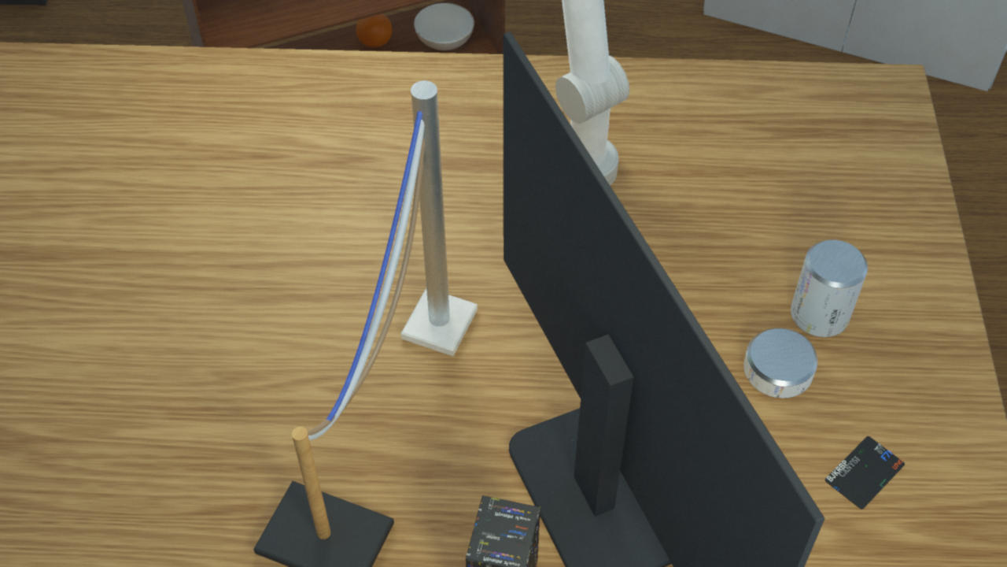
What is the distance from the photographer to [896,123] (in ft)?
6.038

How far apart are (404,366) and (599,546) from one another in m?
0.336

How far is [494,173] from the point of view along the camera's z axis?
1.782 meters

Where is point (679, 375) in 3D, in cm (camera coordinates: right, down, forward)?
(15.4, 8.0, 112.9)

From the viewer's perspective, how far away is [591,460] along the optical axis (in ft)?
4.555

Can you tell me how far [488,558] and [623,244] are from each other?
1.195 feet

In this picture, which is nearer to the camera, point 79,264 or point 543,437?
point 543,437

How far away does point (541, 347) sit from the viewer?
1604mm

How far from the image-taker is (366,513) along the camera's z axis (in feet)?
4.753

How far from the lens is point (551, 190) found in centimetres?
130.3

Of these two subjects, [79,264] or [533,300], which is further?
[79,264]

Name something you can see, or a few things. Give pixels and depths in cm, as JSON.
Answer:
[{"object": "monitor", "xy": [631, 378], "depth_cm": 124.3}, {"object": "card", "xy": [864, 472], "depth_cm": 149.6}]

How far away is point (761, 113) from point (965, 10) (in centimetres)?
138.8

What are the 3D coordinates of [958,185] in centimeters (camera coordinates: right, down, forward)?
(104.1, -22.4, 294.8)

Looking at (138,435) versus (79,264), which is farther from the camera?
(79,264)

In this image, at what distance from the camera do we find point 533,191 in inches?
53.68

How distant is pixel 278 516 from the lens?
1.446m

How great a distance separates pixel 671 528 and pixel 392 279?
0.391 meters
